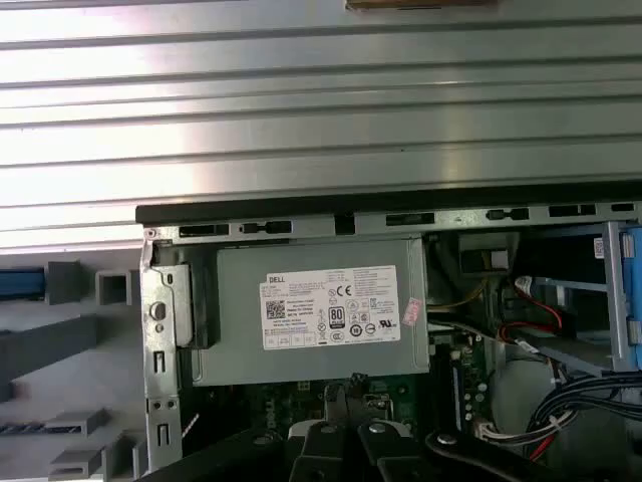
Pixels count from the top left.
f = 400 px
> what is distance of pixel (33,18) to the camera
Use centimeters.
It's roughly 38.2 centimeters from the lens.
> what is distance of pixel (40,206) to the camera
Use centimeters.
It's roughly 37.8 centimeters from the lens.
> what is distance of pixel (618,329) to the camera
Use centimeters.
It's roughly 22.0 centimeters from the lens.
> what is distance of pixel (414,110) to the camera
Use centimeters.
It's roughly 38.7 centimeters from the lens.
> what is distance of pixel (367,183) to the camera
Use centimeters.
It's roughly 38.4 centimeters from the lens.
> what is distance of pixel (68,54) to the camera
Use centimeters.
It's roughly 38.2 centimeters from the lens.
